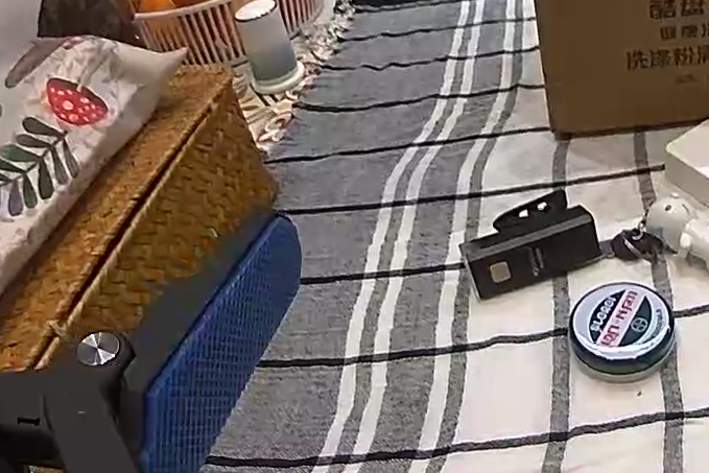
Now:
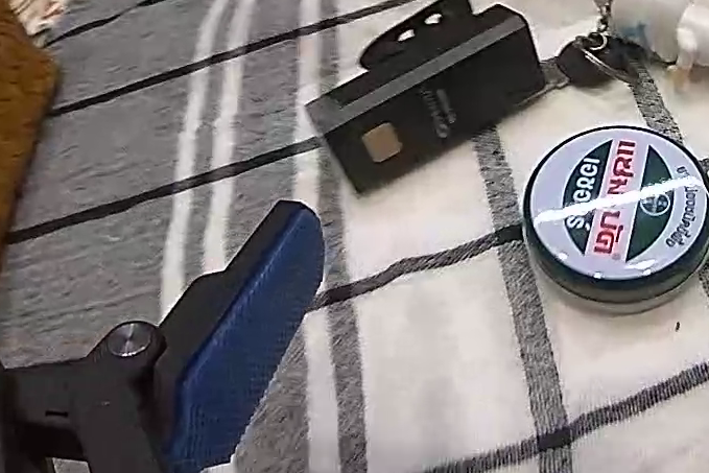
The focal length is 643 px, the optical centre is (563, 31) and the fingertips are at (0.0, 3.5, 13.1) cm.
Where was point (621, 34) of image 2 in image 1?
[651, 232]
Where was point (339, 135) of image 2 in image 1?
[476, 264]
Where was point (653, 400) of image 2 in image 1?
[616, 427]
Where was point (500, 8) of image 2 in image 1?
[580, 208]
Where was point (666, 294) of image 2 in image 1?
[637, 374]
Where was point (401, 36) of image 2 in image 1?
[520, 213]
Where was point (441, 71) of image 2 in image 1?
[540, 238]
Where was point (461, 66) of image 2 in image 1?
[552, 237]
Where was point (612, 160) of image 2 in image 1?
[622, 300]
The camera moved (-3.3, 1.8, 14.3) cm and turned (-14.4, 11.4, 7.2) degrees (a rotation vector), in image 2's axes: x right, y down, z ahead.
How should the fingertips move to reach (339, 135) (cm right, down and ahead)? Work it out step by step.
Same point in image 1: (476, 264)
Lens distortion: too large to triangulate
Depth ~ 16.8 cm
Right of the camera ~ -6.2 cm
Down from the camera ~ 2.9 cm
Offset = (right, down, depth) - fingertips = (-6.2, 2.9, 16.8) - (0.0, 3.5, 13.1) = (-6.2, -0.6, 3.7) cm
Between the fingers? no
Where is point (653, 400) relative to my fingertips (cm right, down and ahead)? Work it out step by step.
Same point in image 1: (616, 427)
Lens distortion: too large to triangulate
Depth ~ 13.3 cm
Right of the camera ~ 2.1 cm
Down from the camera ~ 8.7 cm
Offset = (right, down, depth) - fingertips = (2.1, 8.7, 13.3) - (0.0, 3.5, 13.1) = (2.1, 5.2, 0.2) cm
Between the fingers? no
